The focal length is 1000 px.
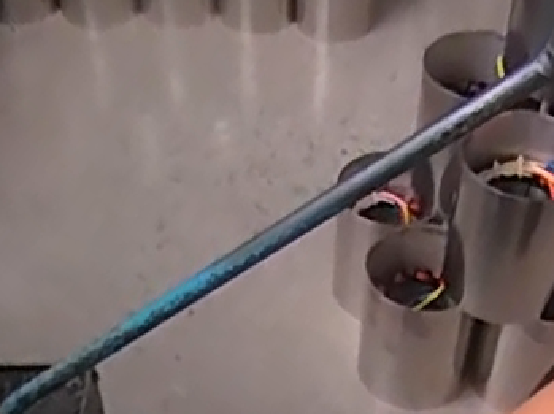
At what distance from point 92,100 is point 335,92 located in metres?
0.355

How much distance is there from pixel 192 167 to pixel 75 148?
0.168 m

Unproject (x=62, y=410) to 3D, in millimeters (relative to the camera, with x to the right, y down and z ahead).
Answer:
(-154, 148, 737)

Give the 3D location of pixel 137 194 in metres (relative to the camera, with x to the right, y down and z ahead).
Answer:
(-0.181, -0.015, 1.340)

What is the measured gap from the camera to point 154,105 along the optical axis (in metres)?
1.559

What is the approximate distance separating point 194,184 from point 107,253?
5.78 inches

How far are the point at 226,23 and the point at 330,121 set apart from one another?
23.7cm

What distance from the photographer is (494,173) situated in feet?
3.138

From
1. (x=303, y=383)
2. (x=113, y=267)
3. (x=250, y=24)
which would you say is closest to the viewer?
(x=303, y=383)

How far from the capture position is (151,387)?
1.037 meters

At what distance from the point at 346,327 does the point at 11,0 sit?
2.670ft

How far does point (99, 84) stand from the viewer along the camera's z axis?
1532mm

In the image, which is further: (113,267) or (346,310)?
(113,267)

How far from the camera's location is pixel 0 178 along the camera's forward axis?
4.341 ft

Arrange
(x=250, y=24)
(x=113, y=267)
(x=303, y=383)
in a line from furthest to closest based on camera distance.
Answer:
(x=250, y=24)
(x=113, y=267)
(x=303, y=383)

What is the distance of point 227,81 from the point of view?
158.8 centimetres

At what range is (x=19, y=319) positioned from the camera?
1.201 meters

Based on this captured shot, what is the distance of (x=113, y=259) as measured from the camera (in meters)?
1.264

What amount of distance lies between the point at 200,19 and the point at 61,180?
1.268ft

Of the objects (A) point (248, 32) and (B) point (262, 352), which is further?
(A) point (248, 32)

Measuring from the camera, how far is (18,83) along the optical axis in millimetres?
1491

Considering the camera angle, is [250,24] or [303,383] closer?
[303,383]

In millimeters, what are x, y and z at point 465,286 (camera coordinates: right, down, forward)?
(177, 74, 926)
